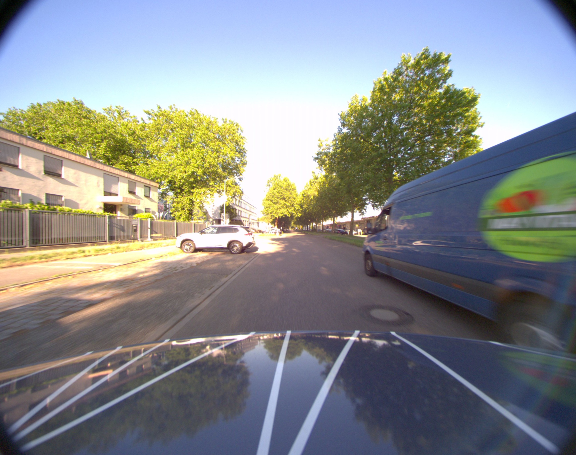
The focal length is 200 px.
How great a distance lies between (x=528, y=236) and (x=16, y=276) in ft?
37.1

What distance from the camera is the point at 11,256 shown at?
9.12m

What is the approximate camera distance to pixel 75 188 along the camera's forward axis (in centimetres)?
1665

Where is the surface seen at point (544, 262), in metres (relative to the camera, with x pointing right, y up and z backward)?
(2.42, -0.30, -1.92)

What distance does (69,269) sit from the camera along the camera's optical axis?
7.00 meters

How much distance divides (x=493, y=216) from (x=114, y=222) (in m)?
19.5

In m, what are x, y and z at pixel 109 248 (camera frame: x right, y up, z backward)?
(-11.67, -1.25, -13.13)

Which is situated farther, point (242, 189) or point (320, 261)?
point (242, 189)

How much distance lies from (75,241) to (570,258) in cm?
1899

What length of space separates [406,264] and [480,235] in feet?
5.35

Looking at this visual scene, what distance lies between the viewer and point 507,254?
2244 millimetres

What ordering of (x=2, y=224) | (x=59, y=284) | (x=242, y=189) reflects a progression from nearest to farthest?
(x=59, y=284) → (x=2, y=224) → (x=242, y=189)

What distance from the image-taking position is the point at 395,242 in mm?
4706

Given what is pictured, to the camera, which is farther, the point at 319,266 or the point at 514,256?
the point at 319,266

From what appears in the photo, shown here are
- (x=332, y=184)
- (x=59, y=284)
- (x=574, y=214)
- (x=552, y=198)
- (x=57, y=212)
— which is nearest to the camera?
(x=574, y=214)

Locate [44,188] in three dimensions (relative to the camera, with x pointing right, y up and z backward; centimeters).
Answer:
(-1757, 298, -1451)

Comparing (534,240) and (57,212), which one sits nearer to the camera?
(534,240)

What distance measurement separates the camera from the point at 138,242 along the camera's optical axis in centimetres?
1685

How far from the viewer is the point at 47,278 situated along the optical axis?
19.3 feet

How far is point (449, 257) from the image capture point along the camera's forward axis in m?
3.02

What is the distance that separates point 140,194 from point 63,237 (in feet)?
46.4

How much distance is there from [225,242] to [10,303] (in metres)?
7.75

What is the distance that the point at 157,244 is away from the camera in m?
15.6
